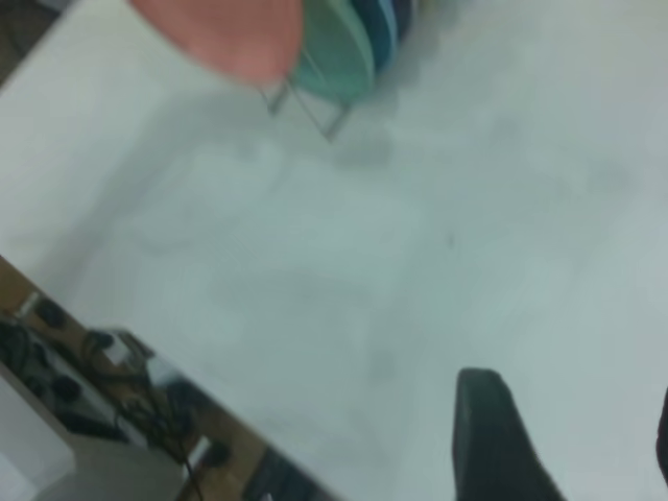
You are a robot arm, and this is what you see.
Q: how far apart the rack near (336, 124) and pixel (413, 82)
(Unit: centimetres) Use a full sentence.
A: The Euclidean distance from the rack near (336, 124) to pixel (413, 82) measures 9.1 cm.
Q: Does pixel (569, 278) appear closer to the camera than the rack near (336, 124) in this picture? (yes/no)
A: Yes
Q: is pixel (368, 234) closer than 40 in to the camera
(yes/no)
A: Yes
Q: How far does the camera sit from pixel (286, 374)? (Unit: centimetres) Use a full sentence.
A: Pixel (286, 374) lies at roughly 58.1 cm from the camera.
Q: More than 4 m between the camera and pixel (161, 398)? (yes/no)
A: No
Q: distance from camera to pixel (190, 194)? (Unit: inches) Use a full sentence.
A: The distance between the lens and pixel (190, 194) is 28.0 in.
